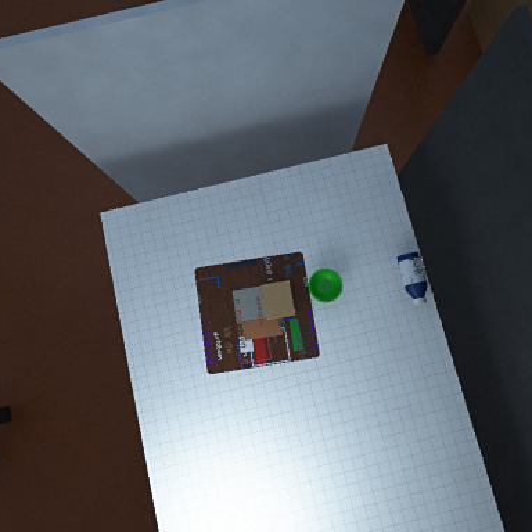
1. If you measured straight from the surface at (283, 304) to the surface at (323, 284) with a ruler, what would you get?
About 11.6cm.
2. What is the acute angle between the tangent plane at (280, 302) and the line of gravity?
About 90°.
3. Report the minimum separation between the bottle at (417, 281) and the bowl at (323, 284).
About 15.0cm.
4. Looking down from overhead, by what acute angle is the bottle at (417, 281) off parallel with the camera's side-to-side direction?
About 78°.
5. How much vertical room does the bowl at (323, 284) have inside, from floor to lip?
About 2.3cm.
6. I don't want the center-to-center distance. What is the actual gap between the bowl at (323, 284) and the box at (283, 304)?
About 4.5cm.
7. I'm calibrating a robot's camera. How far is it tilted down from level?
About 81°.
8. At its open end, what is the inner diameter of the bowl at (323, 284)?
About 7.7cm.
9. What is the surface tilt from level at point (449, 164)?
About 90°.
